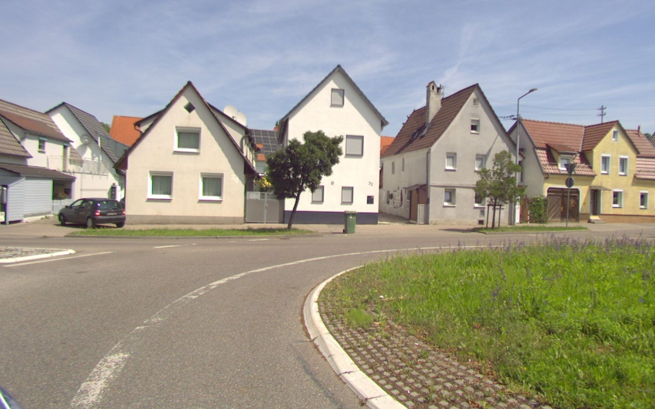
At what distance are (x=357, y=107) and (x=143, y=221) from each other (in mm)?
13466

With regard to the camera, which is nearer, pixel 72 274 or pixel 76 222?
pixel 72 274

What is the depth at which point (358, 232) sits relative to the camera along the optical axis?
22202 millimetres

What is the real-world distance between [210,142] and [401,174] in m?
14.1

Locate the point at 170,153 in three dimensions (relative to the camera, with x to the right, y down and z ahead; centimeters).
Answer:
(-850, -269, 2348)

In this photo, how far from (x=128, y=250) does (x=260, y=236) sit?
19.2ft

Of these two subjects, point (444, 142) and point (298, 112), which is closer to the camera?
point (298, 112)

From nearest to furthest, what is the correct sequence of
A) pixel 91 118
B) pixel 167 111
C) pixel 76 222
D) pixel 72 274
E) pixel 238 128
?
pixel 72 274
pixel 76 222
pixel 167 111
pixel 238 128
pixel 91 118

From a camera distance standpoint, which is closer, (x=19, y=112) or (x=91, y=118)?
(x=19, y=112)

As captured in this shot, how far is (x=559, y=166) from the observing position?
30089 millimetres

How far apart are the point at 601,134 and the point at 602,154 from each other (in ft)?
4.94

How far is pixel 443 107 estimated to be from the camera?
1172 inches

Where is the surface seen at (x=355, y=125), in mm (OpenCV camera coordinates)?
(1641, -4550, 25204)

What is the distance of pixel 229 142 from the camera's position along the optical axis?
2393cm

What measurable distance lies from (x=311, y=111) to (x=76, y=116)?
20.9m

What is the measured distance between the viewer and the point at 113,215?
69.7ft

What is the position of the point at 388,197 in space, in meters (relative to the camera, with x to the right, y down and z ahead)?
(4.70, -0.53, 32.65)

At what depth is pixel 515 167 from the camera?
2169 centimetres

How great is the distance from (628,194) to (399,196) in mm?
18355

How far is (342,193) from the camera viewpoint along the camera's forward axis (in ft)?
83.0

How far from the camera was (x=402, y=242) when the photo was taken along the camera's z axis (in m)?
16.9

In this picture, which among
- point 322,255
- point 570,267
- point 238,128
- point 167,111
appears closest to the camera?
point 570,267

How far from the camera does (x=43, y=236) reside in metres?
17.7
